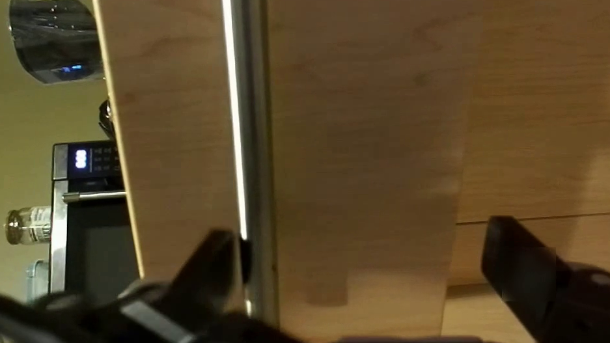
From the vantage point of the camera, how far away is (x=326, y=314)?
19.4 centimetres

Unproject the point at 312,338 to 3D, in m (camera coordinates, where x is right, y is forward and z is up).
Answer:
(0.003, 0.198, -0.070)

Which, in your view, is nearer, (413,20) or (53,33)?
(413,20)

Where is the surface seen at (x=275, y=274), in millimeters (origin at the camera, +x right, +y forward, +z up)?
(-10, 150, -33)

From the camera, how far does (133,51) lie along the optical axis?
0.15m

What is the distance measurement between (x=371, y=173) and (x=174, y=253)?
0.08 meters

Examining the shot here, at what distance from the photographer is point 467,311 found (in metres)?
0.55

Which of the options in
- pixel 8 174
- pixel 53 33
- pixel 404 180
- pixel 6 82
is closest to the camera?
pixel 404 180

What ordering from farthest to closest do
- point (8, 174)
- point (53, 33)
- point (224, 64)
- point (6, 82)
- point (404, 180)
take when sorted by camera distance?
1. point (6, 82)
2. point (8, 174)
3. point (53, 33)
4. point (404, 180)
5. point (224, 64)

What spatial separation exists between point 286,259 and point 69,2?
29.77 inches

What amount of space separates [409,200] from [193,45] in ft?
0.31

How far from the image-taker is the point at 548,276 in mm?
131

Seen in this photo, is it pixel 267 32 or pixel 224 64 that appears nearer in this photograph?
pixel 267 32

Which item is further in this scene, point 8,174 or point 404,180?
point 8,174

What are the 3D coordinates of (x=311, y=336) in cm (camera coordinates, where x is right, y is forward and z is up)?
(0.3, 19.7, -6.8)

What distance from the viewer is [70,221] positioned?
34.63 inches

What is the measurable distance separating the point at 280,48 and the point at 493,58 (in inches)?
15.22

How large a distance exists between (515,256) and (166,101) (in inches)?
4.64

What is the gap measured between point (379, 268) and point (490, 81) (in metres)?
0.36

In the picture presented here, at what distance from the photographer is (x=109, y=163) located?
0.91 metres

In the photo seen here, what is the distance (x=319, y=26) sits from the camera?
0.15 m

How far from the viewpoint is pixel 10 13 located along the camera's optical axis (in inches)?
27.46

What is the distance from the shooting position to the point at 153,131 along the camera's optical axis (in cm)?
15.7
